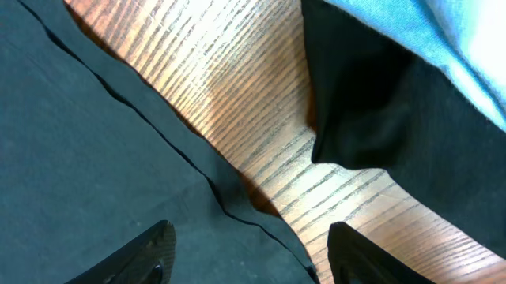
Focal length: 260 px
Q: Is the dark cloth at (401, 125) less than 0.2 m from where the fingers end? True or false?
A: True.
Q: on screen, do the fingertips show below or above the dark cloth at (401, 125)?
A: Below.
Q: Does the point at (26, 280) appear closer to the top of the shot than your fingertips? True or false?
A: False.
